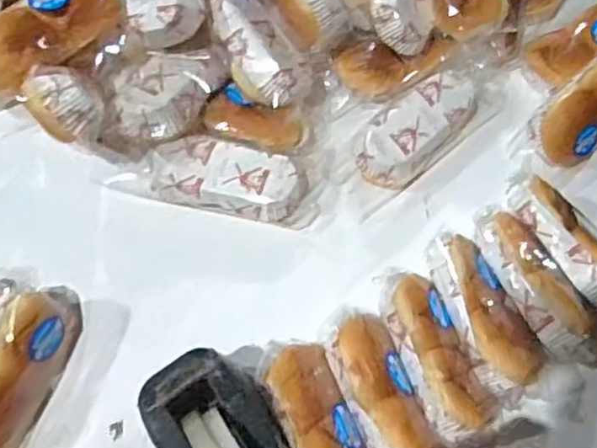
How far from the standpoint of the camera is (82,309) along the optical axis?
2.153 feet

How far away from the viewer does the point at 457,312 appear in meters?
0.553

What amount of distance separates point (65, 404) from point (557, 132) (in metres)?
0.510

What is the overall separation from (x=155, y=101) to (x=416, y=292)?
0.297m

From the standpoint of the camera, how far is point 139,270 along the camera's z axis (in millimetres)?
667

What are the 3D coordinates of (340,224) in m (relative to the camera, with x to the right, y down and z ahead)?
(0.047, -0.003, 0.665)

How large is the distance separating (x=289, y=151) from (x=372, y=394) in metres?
0.255

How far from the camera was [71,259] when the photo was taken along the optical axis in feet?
2.235

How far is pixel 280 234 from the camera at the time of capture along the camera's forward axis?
2.191 ft

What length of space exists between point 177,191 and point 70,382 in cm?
18.6

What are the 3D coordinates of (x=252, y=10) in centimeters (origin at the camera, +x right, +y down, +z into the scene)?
(-4.4, -22.1, 66.4)

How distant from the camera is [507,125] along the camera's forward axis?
0.670 meters

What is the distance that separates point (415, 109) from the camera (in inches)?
24.92

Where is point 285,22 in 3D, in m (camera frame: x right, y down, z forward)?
(-0.010, -0.206, 0.652)

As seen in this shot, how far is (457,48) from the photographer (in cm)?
65.2

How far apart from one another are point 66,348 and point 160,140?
0.201m

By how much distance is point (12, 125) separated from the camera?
2.413 ft

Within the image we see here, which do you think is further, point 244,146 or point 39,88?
point 244,146

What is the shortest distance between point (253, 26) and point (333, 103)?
4.45 inches
